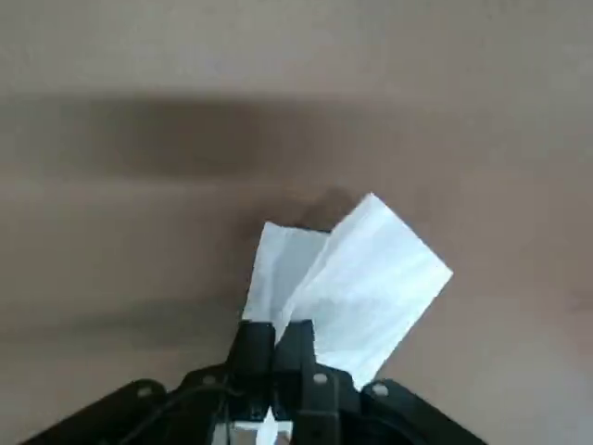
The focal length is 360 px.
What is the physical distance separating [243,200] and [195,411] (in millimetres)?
94

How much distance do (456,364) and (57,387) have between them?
230 millimetres

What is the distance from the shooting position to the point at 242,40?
0.137m

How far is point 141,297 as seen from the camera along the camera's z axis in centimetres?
17.1

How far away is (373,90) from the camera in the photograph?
0.503 feet

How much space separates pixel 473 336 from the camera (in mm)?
222

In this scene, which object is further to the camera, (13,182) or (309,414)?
(13,182)

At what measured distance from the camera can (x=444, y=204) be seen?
181 millimetres

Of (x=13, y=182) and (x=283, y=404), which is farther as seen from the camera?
(x=13, y=182)

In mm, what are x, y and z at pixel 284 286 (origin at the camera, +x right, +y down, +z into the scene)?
(-6, 26, 154)

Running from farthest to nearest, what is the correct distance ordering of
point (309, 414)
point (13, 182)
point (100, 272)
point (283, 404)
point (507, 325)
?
point (507, 325) → point (100, 272) → point (13, 182) → point (283, 404) → point (309, 414)

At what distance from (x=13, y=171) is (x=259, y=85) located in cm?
10.3

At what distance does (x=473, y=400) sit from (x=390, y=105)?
211 mm

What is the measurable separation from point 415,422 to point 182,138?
0.128 m

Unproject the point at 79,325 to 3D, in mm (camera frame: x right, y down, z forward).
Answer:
(-106, 48, 171)

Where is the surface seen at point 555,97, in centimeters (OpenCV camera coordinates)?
(12.3, -6.2, 17.0)

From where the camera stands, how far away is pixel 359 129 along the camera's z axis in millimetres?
159

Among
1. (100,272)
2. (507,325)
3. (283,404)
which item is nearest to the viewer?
(283,404)

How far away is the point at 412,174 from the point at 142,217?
12.6cm

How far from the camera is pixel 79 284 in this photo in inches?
6.41

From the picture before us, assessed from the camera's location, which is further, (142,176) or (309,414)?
(142,176)

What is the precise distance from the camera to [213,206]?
160mm

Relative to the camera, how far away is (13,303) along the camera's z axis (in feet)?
0.528
